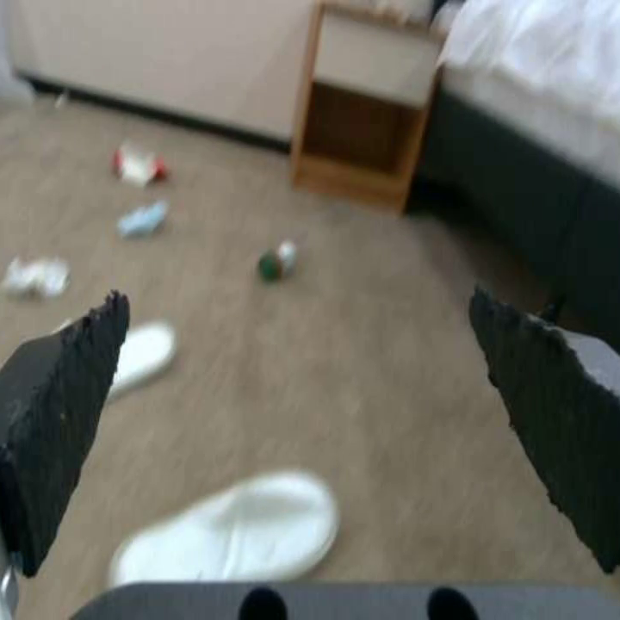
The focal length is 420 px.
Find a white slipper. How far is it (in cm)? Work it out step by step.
Position in the image: (268, 528)
Endpoints: (141, 531), (337, 524)
Size in the image = √((337 - 141)² + (531 - 524)²) = 196 px
True size ≈ 23.3 cm
Depth = focal length · true size / size in the image = 420 · 23.3 / 196 = 49.9 cm
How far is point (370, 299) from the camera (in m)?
0.984
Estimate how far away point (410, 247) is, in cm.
124.7
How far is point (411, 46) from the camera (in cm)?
126.0
